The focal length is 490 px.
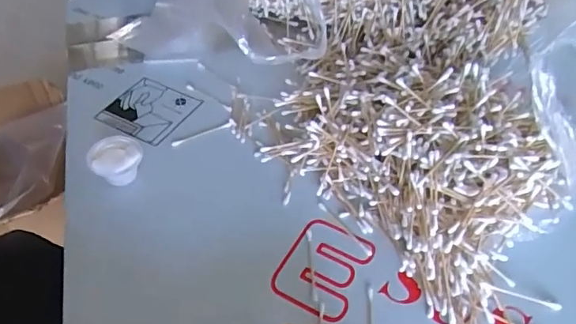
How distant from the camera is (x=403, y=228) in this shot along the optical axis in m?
0.440

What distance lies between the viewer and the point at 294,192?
0.515 meters

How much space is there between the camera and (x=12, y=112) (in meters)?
1.093

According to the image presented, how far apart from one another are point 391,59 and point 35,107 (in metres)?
0.866

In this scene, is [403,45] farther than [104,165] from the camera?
Yes

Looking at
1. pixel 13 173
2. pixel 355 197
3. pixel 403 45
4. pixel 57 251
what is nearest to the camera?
pixel 57 251

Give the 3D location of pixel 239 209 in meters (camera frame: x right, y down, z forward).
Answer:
(-0.052, 0.051, 0.529)

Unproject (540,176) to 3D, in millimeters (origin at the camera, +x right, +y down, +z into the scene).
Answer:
(214, 13, 433)

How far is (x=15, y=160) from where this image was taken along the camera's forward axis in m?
1.026

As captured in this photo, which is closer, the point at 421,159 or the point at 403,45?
the point at 421,159

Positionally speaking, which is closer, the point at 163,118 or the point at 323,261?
the point at 323,261

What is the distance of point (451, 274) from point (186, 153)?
293 mm

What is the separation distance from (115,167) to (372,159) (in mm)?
245

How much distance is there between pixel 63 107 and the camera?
1.063 metres

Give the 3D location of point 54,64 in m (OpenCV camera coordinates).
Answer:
(-0.650, -0.271, 1.348)

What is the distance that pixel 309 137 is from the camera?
1.627 feet

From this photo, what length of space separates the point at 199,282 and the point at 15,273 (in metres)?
0.206

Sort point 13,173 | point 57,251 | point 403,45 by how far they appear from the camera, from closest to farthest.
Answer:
point 57,251
point 403,45
point 13,173

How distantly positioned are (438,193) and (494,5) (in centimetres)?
25.3

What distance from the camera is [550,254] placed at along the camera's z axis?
1.502 feet

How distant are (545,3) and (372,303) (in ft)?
1.258

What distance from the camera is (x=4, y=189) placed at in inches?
39.68

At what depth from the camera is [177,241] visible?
0.547 m
